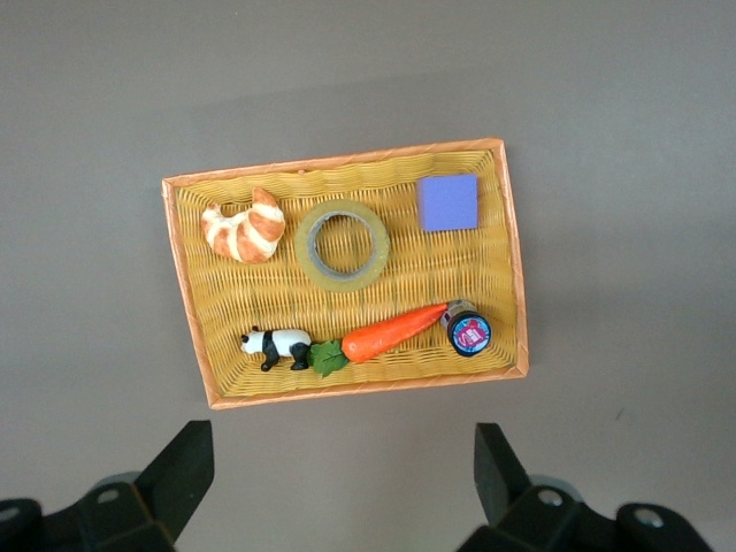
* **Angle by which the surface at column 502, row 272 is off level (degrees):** 67
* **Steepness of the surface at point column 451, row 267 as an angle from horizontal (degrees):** 2
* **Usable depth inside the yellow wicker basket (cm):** 6.5
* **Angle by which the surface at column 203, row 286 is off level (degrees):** 67
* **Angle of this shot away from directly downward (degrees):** 8
